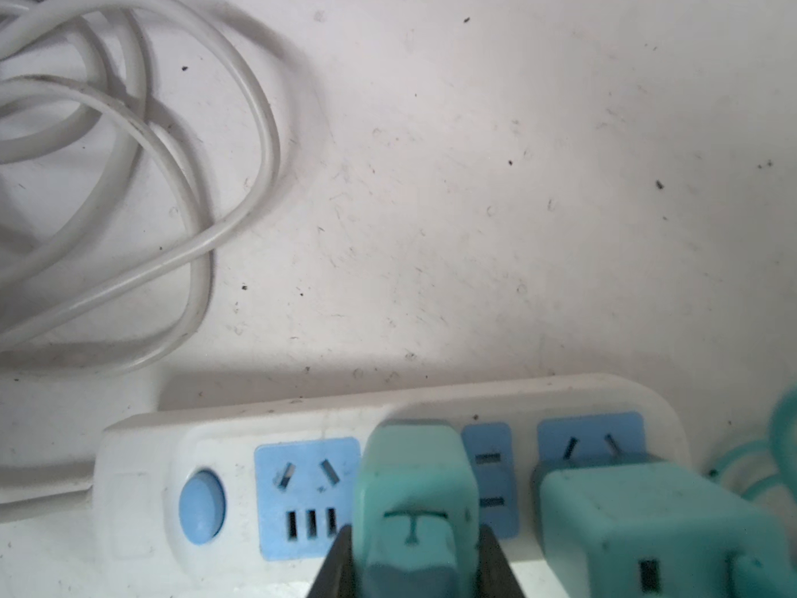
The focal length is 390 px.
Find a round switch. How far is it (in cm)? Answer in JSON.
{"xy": [203, 503], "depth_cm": 12.0}
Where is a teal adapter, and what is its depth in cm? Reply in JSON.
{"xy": [659, 551], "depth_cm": 8.4}
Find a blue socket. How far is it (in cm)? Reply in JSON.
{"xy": [306, 497], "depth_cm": 12.1}
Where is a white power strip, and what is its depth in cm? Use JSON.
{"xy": [137, 480], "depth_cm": 12.0}
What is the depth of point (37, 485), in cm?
15.0
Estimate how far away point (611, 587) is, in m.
0.084
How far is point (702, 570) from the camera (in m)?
0.083
